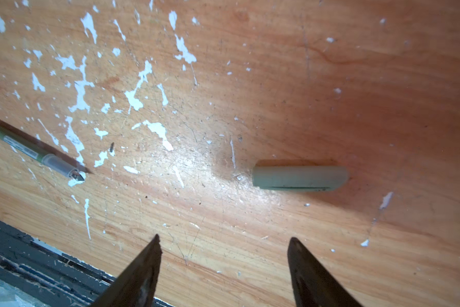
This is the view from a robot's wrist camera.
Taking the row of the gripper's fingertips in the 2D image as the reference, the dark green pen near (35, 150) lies above it.
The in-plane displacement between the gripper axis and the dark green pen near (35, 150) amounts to 0.183 metres to the left and 0.010 metres up.
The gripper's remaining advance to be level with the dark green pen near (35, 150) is 0.090 metres.
